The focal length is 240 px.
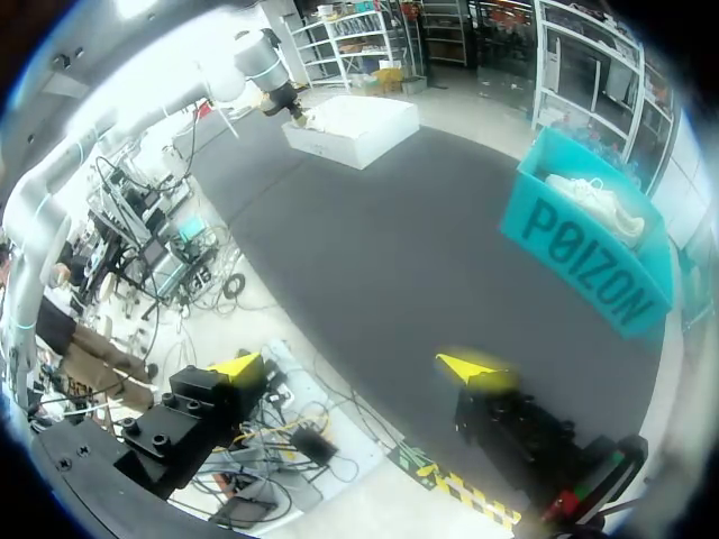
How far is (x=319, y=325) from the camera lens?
1.343ft

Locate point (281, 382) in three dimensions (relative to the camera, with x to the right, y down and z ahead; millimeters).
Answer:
(-325, 508, 980)

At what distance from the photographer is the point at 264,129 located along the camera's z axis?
3.344ft

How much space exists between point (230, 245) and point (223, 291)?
43.4 centimetres

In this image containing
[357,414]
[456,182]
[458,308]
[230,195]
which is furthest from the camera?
[357,414]

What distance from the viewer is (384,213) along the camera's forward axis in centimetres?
50.2

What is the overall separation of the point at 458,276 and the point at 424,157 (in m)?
0.38

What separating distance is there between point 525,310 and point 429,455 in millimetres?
282

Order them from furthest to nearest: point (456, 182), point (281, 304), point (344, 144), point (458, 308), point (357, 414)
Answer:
point (357, 414) > point (344, 144) > point (456, 182) > point (281, 304) > point (458, 308)

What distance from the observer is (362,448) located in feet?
2.60

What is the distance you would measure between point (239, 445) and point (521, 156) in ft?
9.42

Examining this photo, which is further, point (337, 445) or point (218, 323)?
point (218, 323)

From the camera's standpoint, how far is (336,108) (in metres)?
0.68

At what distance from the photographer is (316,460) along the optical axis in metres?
0.77

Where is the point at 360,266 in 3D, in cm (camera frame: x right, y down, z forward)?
(1.5, -1.1, 44.9)

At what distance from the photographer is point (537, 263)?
0.36 metres

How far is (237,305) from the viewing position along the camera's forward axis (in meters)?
1.44

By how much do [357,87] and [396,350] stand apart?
3.44 m

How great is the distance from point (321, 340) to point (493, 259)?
0.35 m

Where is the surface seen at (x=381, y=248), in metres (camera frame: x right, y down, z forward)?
(0.057, -0.046, 0.458)

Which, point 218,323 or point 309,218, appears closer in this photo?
point 309,218

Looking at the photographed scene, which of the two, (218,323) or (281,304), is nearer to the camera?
(281,304)

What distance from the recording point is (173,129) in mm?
2571
